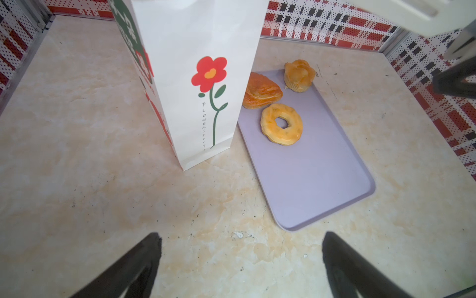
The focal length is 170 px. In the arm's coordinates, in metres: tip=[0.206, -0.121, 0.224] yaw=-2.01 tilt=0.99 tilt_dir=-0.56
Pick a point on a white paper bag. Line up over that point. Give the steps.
White paper bag: at (192, 40)
Where the gripper would land: (217, 247)
Offset right in the image: about -0.041 m
Offset up in the image: about 0.130 m
Image right, in the arm's axes = (cos(yaw), sin(yaw)) = (cos(-2.01), sin(-2.01)) = (-0.425, -0.905)
Image up, in the arm's axes = (-sin(yaw), cos(yaw)) = (0.905, -0.425)
Move = offset right * image right + offset up * image up = -0.041 * (-0.425, -0.905) + 0.130 * (0.905, -0.425) = (0.135, -0.018) m
Goal = tip + move = (0.206, -0.121) + (0.135, -0.018) = (0.341, -0.139) m
Length of the move = sqrt(0.135^2 + (-0.018)^2) = 0.136 m
Lined up to begin with (within 0.02 m)? 0.136 >= 0.02, so no
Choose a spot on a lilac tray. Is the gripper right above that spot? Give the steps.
Lilac tray: at (314, 176)
Where the gripper would land: (217, 247)
Offset right in the image: about 0.208 m
Offset up in the image: about 0.126 m
Image right, in the arm's axes = (cos(yaw), sin(yaw)) = (cos(-2.01), sin(-2.01)) = (-0.425, -0.905)
Image up, in the arm's axes = (-sin(yaw), cos(yaw)) = (0.905, -0.425)
Move = offset right * image right + offset up * image up = 0.208 * (-0.425, -0.905) + 0.126 * (0.905, -0.425) = (0.026, -0.242) m
Goal = tip + move = (0.206, -0.121) + (0.026, -0.242) = (0.232, -0.363) m
Length of the move = sqrt(0.026^2 + (-0.242)^2) = 0.243 m
Lined up (within 0.02 m)? 0.243 >= 0.02, so no
